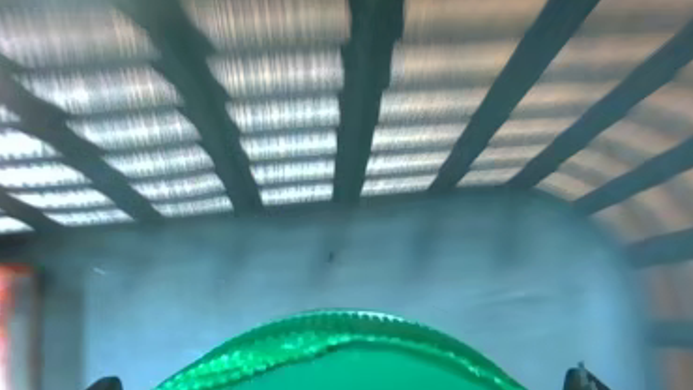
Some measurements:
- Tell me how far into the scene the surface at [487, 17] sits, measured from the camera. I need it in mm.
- Approx. 116 mm
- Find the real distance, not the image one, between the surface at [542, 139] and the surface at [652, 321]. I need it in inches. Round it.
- Approx. 4 in
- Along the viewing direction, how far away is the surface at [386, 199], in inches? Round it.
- Approx. 9 in
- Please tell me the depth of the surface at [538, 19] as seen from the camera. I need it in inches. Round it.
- Approx. 5 in
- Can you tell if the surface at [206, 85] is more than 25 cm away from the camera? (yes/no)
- No
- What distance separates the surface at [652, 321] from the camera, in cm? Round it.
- Approx. 22 cm
